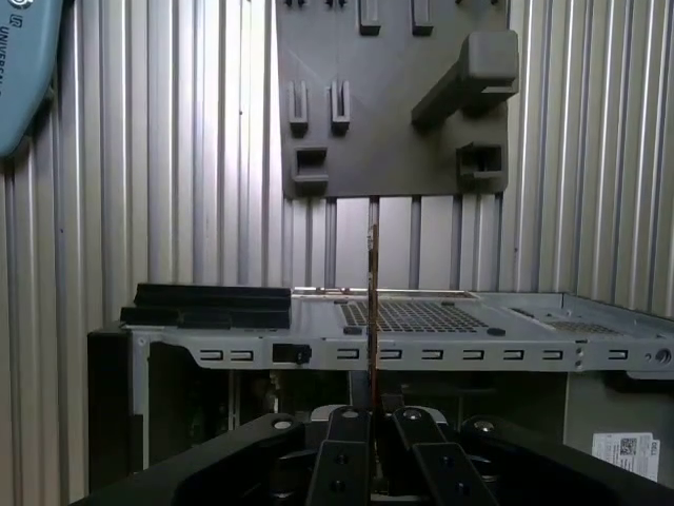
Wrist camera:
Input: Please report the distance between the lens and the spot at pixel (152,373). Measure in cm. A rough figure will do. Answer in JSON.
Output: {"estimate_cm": 22}
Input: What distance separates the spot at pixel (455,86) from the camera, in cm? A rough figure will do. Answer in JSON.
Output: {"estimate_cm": 27}
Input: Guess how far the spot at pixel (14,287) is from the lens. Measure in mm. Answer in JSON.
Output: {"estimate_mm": 359}
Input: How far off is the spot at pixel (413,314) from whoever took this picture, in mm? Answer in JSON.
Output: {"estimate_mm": 282}
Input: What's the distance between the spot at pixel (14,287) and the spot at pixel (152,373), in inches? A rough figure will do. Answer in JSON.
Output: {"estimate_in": 9}
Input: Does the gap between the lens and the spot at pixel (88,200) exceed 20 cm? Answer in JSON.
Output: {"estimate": true}
